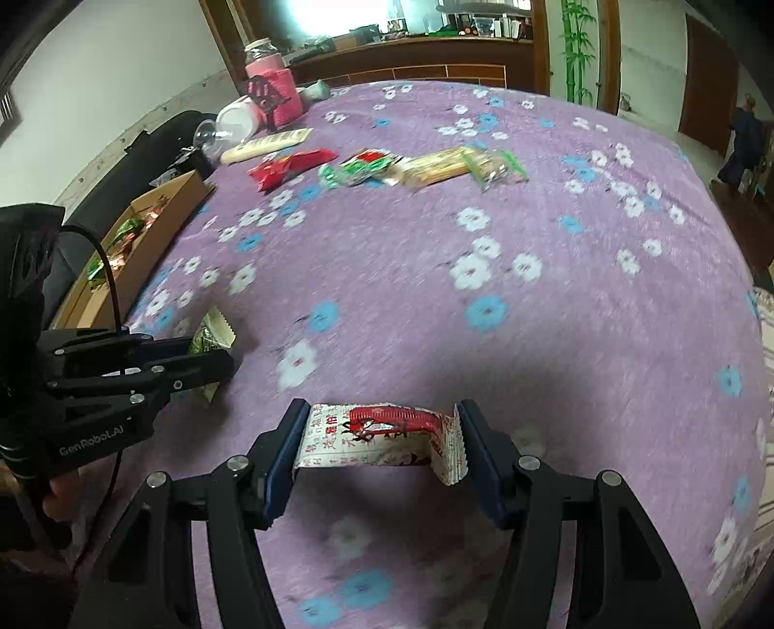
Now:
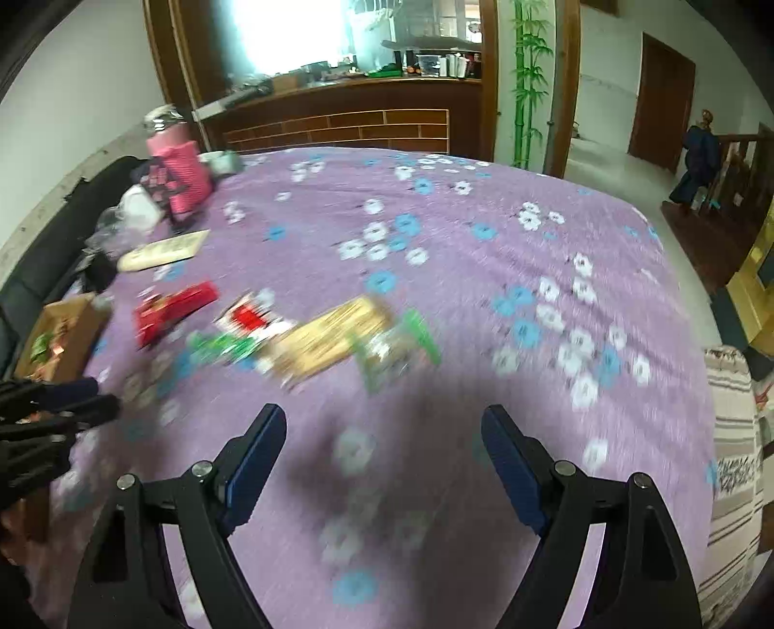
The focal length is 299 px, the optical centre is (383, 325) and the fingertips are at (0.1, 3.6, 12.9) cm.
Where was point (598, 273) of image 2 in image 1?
[636, 159]
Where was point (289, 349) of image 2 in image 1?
[413, 166]
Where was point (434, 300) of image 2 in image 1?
[517, 154]
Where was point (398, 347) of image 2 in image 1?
[500, 160]
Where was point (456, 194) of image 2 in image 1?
[523, 108]
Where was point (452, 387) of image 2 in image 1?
[539, 194]
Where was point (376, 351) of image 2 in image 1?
[485, 161]
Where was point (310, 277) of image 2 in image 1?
[418, 142]
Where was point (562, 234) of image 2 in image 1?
[606, 134]
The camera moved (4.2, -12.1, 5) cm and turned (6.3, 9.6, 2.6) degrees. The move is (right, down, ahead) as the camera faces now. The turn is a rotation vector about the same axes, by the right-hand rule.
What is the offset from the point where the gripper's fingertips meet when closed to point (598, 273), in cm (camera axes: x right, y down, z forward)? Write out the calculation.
Same point in image 1: (636, 159)
Lens distortion: too large to triangulate
Depth ~ 20.2 cm
Right of the camera ~ 18.2 cm
Down from the camera ~ -4.5 cm
Offset = (right, down, depth) - fingertips = (18.2, -4.5, 20.2) - (0.1, 3.6, 12.9) = (18.1, -8.1, 7.3) cm
Is that point where the fingertips would close? no
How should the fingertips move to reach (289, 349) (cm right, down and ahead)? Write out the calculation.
Same point in image 1: (413, 166)
Lens distortion: too large to triangulate
Depth ~ 18.8 cm
Right of the camera ~ -6.2 cm
Down from the camera ~ 1.5 cm
Offset = (right, down, depth) - fingertips = (-6.2, 1.5, 18.8) - (0.1, 3.6, 12.9) = (-6.3, -2.1, 5.9) cm
Is that point where the fingertips would close? no
